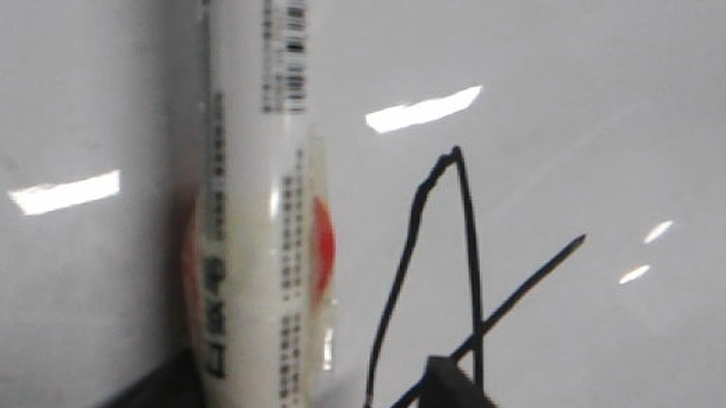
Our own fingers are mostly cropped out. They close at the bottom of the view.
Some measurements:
> State the distance between the gripper fingertips and the marker.
1.5 in
